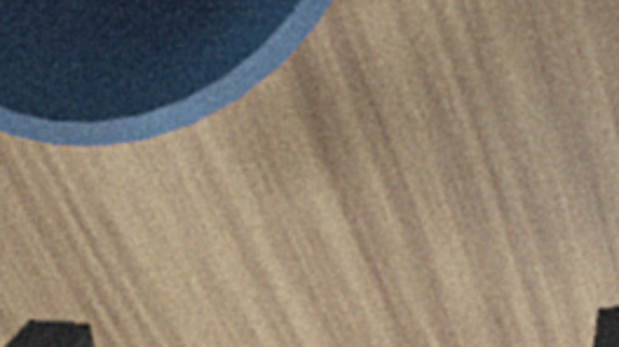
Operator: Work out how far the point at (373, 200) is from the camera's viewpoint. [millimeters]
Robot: 179 millimeters
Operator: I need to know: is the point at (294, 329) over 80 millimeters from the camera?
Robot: yes
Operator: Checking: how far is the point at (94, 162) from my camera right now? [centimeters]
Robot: 18.1 centimeters
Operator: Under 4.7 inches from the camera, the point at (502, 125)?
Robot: no
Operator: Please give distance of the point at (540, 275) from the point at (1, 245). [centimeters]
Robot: 15.4 centimeters
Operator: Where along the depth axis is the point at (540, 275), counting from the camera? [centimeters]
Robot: 18.4 centimeters
